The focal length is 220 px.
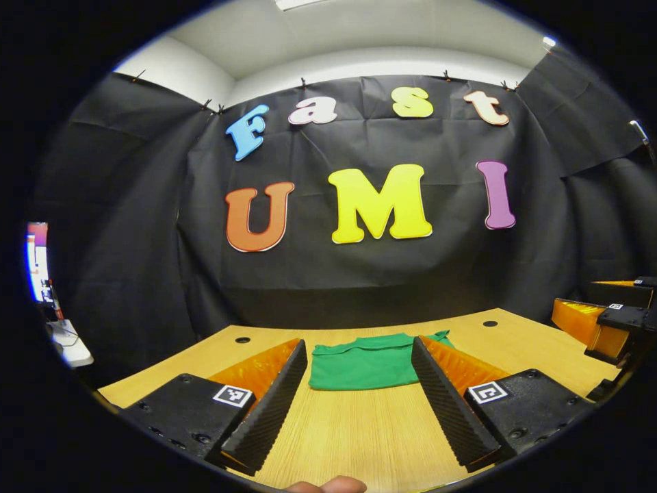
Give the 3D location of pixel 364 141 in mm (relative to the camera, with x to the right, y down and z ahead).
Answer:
(123, -461, 747)

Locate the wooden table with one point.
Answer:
[370, 431]

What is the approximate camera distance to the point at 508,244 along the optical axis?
0.57 m

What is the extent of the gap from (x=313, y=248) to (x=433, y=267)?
40.5 centimetres

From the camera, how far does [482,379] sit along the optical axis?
66 millimetres

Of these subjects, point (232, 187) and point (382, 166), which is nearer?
point (382, 166)

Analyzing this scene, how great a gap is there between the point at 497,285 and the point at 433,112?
0.86 m

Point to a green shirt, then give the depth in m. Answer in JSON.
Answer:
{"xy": [367, 363], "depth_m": 0.439}

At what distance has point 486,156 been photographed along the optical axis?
0.62 m

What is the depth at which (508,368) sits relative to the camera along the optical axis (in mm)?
265

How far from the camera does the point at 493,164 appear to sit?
591mm

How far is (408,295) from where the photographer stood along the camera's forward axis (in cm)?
66.7

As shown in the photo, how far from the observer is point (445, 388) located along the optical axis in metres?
0.07

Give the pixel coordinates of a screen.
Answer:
(37, 261)

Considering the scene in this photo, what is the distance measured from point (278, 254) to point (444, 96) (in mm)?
1116

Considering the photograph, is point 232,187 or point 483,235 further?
point 232,187

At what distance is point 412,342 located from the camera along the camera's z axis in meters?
0.50

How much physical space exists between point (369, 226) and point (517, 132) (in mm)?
851

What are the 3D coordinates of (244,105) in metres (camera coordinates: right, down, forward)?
(-0.489, -0.852, 0.879)

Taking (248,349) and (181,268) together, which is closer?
(248,349)
